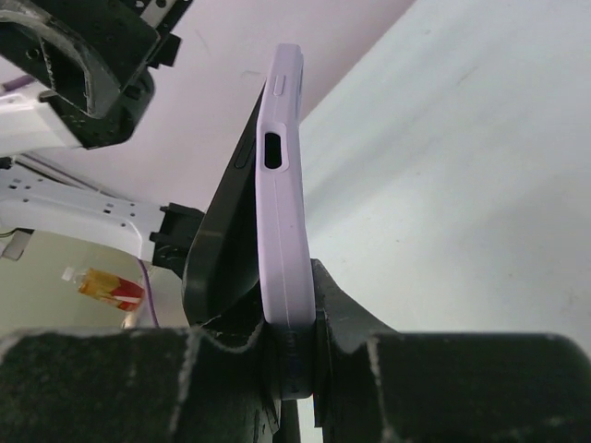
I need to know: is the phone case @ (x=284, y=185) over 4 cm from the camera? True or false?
True.

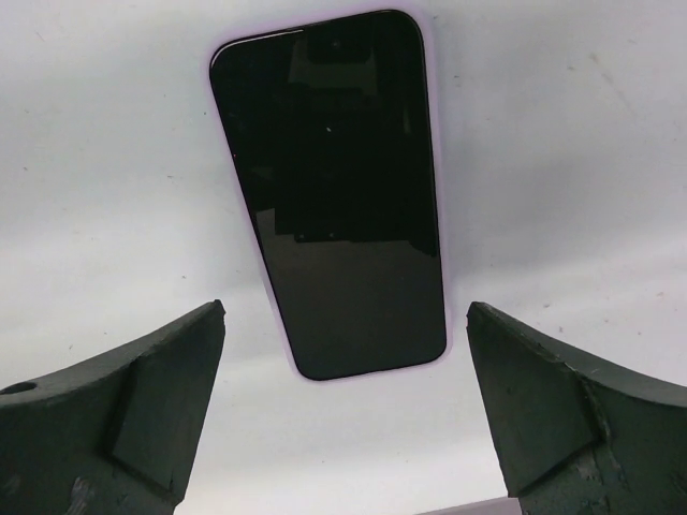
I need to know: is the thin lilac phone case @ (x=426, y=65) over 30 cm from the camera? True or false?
False.

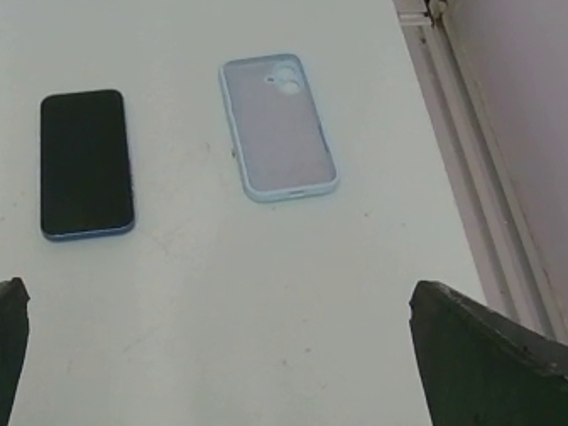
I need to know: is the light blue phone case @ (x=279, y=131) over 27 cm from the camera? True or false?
True.

